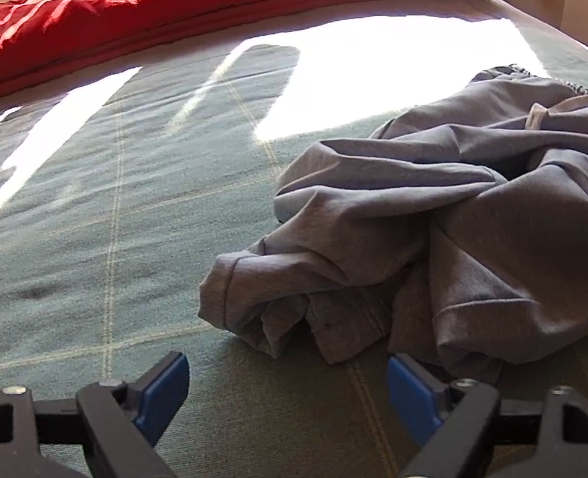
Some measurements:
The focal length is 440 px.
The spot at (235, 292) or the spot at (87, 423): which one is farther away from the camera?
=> the spot at (235, 292)
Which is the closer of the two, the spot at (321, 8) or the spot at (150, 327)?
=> the spot at (150, 327)
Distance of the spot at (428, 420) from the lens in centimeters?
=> 9.8cm
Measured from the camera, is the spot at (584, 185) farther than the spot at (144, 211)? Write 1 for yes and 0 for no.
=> 0
